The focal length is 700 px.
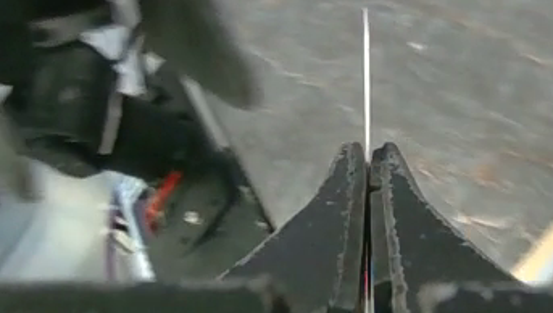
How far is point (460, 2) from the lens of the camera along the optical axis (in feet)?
1.404

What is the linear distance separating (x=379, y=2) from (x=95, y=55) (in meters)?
0.212

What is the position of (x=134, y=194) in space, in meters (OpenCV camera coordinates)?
(-0.123, 0.032, 0.653)

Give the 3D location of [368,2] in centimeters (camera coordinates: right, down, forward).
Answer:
(6.7, -11.2, 49.4)

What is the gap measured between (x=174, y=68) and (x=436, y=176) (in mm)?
201

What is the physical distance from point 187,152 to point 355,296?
0.521m

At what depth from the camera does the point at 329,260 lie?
0.086 metres

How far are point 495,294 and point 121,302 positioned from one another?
18 mm

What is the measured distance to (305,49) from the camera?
1.748 ft

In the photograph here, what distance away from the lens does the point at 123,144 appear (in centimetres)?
56.2

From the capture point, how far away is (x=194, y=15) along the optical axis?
234 millimetres

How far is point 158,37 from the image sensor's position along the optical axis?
0.264 meters

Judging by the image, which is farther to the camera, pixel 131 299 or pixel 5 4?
pixel 5 4

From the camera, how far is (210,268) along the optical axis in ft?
1.777

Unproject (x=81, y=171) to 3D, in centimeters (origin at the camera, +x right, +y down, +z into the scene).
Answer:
(-14.0, 0.9, 53.9)

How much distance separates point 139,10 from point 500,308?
252mm

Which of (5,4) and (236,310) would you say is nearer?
(236,310)

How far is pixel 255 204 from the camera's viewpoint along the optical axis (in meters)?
0.527

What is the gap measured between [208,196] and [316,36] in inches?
5.89

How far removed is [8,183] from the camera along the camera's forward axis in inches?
7.76
